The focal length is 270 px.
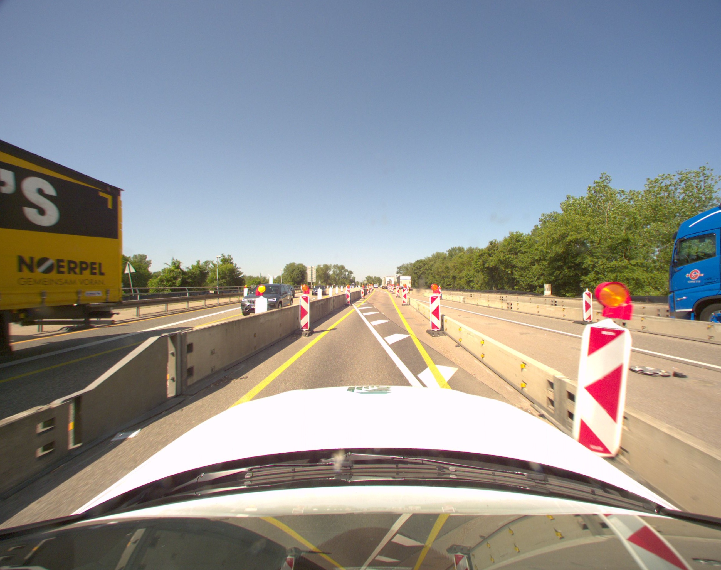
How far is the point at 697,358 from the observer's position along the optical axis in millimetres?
5368

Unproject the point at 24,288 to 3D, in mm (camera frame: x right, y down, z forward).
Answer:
(-6372, 94, 5039)

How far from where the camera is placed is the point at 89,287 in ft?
20.8

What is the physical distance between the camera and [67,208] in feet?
18.8

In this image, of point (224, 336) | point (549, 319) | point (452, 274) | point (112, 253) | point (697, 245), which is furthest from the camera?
point (452, 274)

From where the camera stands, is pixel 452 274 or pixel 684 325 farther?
pixel 452 274

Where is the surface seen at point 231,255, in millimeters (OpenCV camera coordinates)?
(-17348, -3556, 34925)

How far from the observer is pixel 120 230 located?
7063 millimetres

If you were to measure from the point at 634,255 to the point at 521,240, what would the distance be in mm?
14392

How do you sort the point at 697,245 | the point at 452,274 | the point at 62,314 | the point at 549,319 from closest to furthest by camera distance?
the point at 62,314
the point at 697,245
the point at 549,319
the point at 452,274

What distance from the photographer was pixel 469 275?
171ft

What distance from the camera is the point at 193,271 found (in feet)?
84.3

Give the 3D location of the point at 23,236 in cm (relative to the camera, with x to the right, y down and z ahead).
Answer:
(-633, -85, 499)

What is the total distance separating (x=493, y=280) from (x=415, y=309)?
32327 millimetres

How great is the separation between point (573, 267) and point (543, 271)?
4.68 meters

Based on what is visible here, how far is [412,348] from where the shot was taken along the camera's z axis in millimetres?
6530

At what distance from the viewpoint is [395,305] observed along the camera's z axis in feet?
63.9

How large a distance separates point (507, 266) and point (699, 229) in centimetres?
3538

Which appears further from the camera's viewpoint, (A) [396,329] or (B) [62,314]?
(A) [396,329]

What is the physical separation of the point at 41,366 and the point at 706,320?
16184mm

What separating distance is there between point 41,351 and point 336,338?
240 inches

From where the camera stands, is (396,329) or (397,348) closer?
(397,348)

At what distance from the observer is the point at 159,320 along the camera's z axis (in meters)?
11.8
